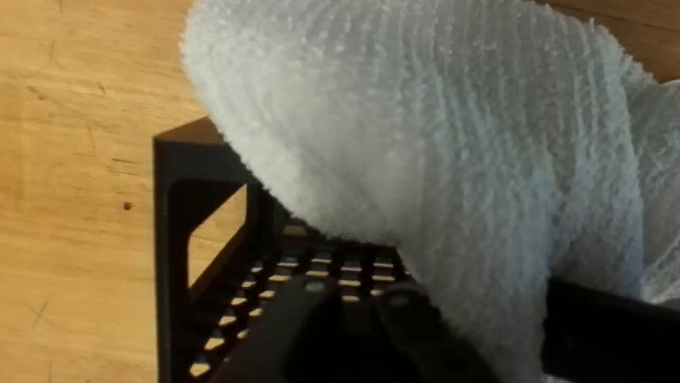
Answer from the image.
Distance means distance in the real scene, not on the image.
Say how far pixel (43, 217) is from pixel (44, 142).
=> Approximately 4.1 centimetres
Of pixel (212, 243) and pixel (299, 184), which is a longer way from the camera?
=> Pixel (212, 243)
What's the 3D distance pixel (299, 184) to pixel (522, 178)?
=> Approximately 5.1 centimetres
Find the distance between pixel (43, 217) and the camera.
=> Approximately 32.4 centimetres
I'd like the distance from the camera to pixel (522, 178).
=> Approximately 12.7 centimetres
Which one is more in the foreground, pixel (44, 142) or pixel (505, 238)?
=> Pixel (505, 238)
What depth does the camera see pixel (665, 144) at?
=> Approximately 13.5 centimetres
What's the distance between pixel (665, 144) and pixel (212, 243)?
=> Approximately 23.8 centimetres
